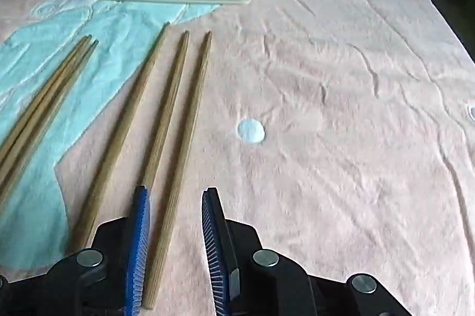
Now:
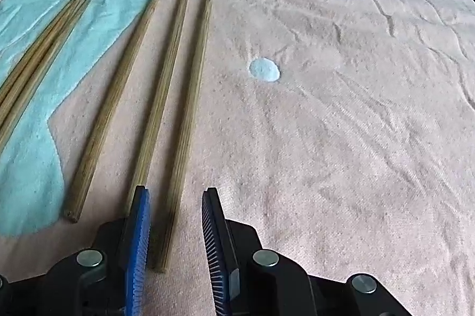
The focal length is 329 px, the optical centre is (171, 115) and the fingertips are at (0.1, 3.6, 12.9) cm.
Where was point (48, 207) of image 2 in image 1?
[55, 248]
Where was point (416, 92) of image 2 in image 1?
[390, 153]
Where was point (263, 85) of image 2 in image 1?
[247, 147]
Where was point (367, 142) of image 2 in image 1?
[337, 203]
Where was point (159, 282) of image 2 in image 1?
out of view
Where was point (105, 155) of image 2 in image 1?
[105, 205]
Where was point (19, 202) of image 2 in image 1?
[29, 241]
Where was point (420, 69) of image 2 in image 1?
[399, 130]
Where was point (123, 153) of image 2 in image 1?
[121, 203]
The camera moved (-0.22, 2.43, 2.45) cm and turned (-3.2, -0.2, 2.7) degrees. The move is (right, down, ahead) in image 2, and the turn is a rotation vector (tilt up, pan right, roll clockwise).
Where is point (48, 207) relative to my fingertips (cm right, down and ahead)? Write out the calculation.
Match in image 1: (55, 248)
Lens distortion: too large to triangulate
Estimated depth ≈ 15.2 cm
Right of the camera ≈ -6.2 cm
Down from the camera ≈ 4.6 cm
Offset = (right, down, depth) - fingertips = (-6.2, 4.6, 15.2) - (0.1, 3.6, 12.9) = (-6.3, 1.0, 2.3) cm
Is that point where the fingertips would close? no
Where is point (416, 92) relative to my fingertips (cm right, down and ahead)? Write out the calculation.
Match in image 1: (390, 153)
Lens distortion: too large to triangulate
Estimated depth ≈ 17.1 cm
Right of the camera ≈ 16.0 cm
Down from the camera ≈ -1.5 cm
Offset = (right, down, depth) - fingertips = (16.0, -1.5, 17.1) - (0.1, 3.6, 12.9) = (15.9, -5.1, 4.2) cm
Is that point where the fingertips would close? no
